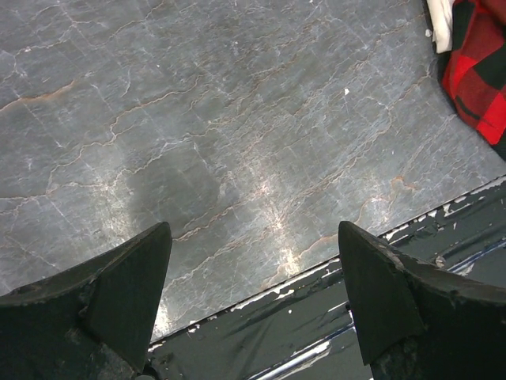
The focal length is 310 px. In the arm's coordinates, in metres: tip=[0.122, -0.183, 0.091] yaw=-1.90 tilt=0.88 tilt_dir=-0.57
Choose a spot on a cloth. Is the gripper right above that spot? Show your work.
Cloth: pixel (475, 73)
Where the gripper would land: (223, 213)
Gap right in the image ≈ 0.231 m
Gap up in the image ≈ 0.118 m
Image right, in the arm's axes = (cos(yaw), sin(yaw)) = (cos(-1.90), sin(-1.90)) = (-0.323, -0.946)
Image up, in the arm's axes = (-sin(yaw), cos(yaw)) = (0.946, -0.323)
Move = gap right × image right + gap up × image up = 0.231 × (-0.323, -0.946) + 0.118 × (0.946, -0.323) = (0.037, -0.257) m
Goal = tip + move = (0.122, -0.183) + (0.037, -0.257) = (0.159, -0.440) m
Length of the move = √(0.037² + (-0.257)²) = 0.260 m
Lined up (within 0.02 m)? 0.260 ≥ 0.02, so no
